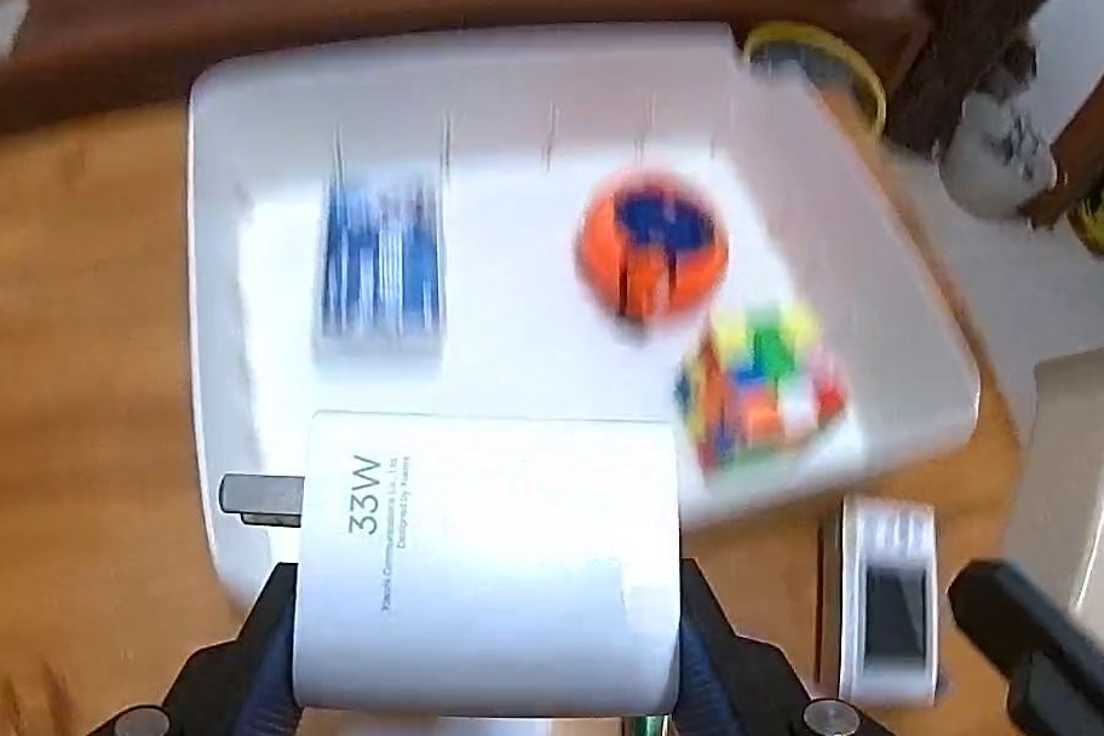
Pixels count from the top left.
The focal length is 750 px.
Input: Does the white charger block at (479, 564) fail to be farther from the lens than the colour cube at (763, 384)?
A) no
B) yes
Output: B
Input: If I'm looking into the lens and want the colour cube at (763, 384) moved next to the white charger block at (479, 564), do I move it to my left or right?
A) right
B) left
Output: A
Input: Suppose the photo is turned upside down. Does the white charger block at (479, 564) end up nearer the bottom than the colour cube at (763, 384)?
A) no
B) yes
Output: A
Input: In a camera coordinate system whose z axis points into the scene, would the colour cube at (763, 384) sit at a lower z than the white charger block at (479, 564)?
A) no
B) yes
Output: A
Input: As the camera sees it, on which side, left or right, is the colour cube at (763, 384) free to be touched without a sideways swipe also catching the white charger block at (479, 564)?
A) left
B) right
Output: B
